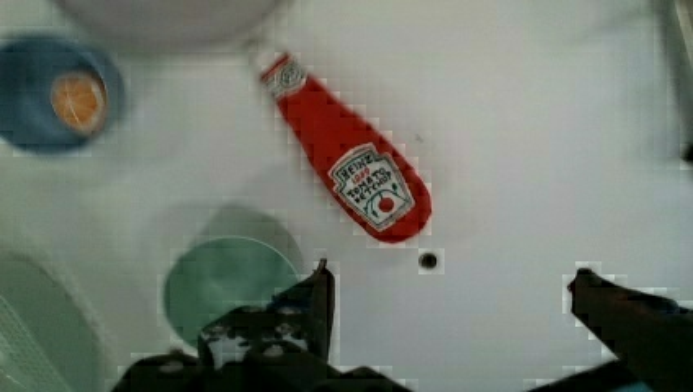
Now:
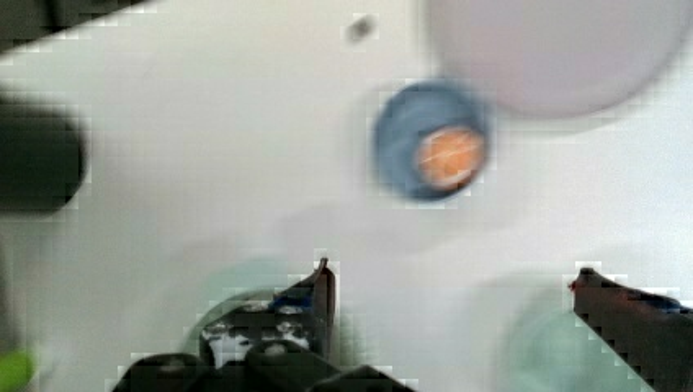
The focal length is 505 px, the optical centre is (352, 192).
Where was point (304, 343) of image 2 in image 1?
on the gripper
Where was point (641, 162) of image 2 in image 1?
out of view
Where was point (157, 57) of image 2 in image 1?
[501, 133]
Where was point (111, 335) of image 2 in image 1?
out of view
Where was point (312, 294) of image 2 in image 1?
on the gripper
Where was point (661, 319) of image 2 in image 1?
on the gripper
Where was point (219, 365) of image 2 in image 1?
on the gripper
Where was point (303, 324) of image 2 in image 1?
on the gripper
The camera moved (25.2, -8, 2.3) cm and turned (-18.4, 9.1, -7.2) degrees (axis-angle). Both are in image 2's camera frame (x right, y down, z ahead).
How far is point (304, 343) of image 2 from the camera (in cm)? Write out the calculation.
In image 1: it moves with the camera, so can't triangulate
Depth by eye: about 10.9 cm
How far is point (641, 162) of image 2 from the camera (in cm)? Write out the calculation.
In image 1: out of view, so can't triangulate
Depth by eye: about 47.1 cm
